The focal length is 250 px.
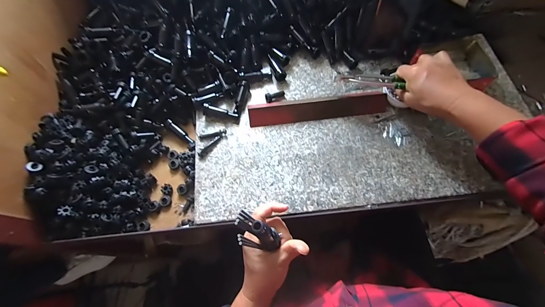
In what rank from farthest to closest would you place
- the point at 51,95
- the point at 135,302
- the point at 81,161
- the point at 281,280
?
the point at 135,302
the point at 51,95
the point at 81,161
the point at 281,280

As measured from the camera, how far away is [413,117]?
0.486 m

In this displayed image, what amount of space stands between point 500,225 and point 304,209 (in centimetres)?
74.6

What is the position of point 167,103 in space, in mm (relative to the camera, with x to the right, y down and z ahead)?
(-201, -96, 481)

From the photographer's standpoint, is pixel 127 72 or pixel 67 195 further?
pixel 127 72

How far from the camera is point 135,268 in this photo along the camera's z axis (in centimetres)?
108.3

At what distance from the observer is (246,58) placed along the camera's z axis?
51.0cm

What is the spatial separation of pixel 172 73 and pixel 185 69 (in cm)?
2.5

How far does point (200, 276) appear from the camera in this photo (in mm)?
1187

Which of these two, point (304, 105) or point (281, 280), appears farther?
point (304, 105)

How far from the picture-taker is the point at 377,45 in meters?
0.576

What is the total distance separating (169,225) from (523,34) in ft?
2.893

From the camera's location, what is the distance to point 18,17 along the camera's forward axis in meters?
0.410

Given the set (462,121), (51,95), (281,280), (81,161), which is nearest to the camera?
(281,280)

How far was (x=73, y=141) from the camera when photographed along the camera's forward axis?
0.414 meters

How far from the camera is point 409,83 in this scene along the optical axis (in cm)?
41.4

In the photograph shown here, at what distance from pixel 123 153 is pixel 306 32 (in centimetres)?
43.0

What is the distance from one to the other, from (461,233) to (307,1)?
890 mm

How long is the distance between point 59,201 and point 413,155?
0.594 m

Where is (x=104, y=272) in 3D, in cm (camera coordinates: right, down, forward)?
(-76.0, 54.0, 113.5)

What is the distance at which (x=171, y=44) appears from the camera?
1.628 feet

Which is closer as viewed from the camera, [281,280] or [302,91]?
[281,280]

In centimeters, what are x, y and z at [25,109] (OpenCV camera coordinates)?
(-39.8, -7.1, 40.4)
